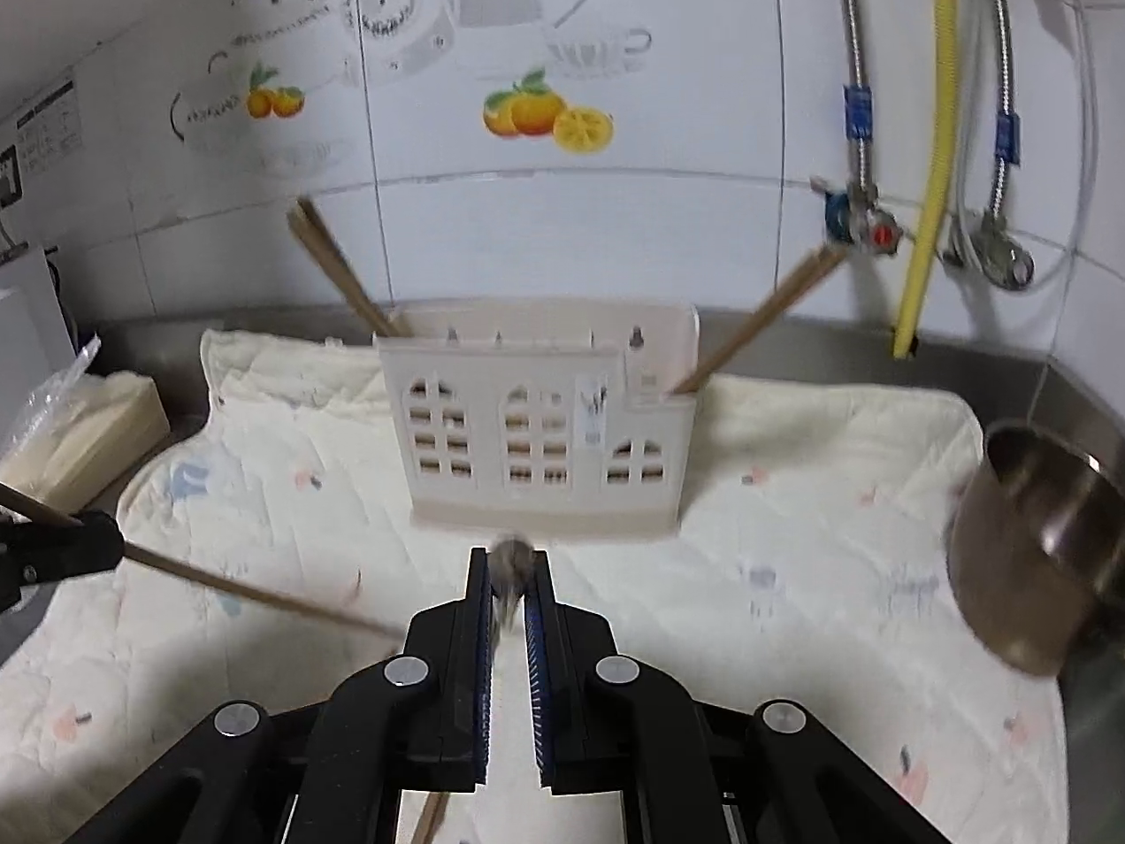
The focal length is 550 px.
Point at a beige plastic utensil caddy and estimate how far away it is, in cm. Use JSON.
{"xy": [539, 417], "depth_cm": 32.1}
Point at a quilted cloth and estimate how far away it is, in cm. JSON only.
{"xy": [799, 577], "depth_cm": 31.1}
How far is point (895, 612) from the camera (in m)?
0.27
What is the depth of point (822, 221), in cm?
35.2
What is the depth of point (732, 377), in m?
0.41
